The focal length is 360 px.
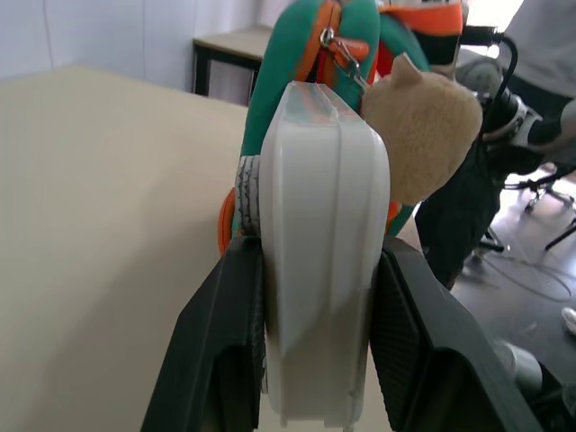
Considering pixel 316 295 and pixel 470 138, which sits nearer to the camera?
pixel 316 295

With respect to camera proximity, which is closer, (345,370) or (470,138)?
(345,370)

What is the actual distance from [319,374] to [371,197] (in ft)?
0.145

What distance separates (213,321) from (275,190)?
1.02 inches

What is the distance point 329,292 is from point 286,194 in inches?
0.86

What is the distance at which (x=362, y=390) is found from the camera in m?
0.087

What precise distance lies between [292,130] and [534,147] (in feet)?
1.456

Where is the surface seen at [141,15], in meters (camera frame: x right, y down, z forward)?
(-0.353, -0.488, 0.846)

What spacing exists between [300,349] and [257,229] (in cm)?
2.9

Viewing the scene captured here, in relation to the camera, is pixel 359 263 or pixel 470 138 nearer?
pixel 359 263

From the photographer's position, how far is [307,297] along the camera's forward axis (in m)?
0.072

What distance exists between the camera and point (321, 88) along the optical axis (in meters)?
0.123

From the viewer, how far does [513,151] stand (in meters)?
0.420

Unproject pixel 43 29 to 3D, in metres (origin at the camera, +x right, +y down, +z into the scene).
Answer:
(-0.456, -0.352, 0.653)

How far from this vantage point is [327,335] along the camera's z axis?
0.076 meters

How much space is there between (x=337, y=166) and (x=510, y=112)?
42.6 cm

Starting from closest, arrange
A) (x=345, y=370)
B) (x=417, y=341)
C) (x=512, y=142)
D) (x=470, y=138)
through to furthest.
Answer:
1. (x=417, y=341)
2. (x=345, y=370)
3. (x=470, y=138)
4. (x=512, y=142)

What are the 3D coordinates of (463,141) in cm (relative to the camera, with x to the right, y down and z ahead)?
(7.3, -3.2, 14.7)

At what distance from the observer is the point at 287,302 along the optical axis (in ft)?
0.239

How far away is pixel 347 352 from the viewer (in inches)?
3.09

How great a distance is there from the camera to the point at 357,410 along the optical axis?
0.296 feet

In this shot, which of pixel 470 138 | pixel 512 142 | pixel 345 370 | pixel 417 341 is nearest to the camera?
pixel 417 341

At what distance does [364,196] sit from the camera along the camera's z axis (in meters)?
0.067
